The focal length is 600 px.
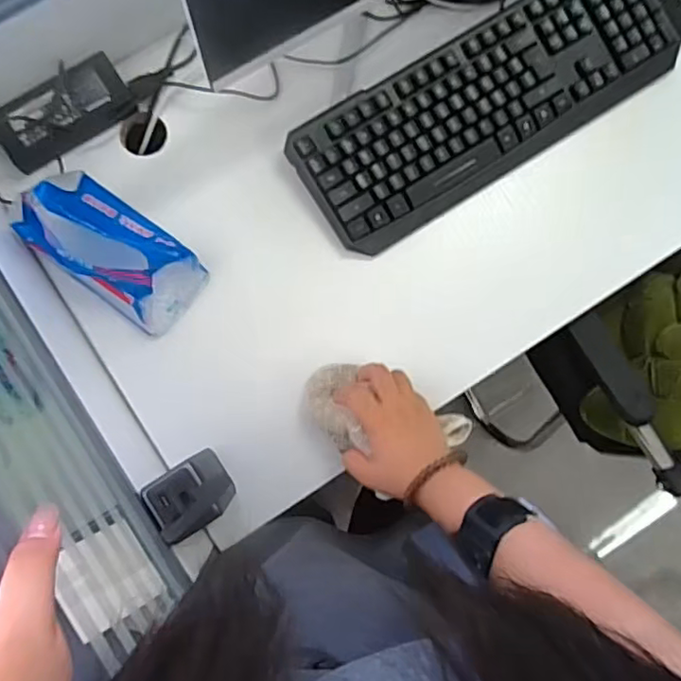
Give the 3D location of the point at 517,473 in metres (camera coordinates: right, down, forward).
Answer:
(0.431, 0.324, 1.479)

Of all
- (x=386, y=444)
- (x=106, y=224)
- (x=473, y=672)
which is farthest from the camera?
(x=106, y=224)

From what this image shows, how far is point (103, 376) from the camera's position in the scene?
0.609 metres

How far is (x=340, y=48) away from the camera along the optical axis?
660 millimetres

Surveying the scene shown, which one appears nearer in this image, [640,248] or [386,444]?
[386,444]

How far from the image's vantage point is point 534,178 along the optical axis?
0.657 m

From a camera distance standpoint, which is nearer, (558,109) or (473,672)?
(473,672)

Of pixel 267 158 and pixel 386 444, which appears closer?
pixel 386 444

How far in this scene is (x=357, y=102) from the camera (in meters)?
0.622

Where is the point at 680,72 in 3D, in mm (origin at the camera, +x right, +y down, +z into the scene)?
(378, -300, 683)

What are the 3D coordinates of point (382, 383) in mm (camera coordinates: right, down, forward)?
(39, 40, 570)

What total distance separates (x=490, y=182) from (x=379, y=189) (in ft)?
0.415

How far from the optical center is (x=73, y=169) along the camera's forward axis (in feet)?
2.017

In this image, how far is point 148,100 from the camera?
2.087ft

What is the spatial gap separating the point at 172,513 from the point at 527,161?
1.665 ft

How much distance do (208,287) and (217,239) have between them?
0.051 m

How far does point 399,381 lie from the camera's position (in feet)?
1.897

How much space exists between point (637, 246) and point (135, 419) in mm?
558

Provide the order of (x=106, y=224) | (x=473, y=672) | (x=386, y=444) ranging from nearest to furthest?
1. (x=473, y=672)
2. (x=386, y=444)
3. (x=106, y=224)

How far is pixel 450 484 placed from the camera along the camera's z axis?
1.672ft

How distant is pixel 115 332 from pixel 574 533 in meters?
1.264

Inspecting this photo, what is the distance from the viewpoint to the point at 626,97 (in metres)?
0.667

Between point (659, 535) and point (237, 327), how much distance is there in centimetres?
136.3
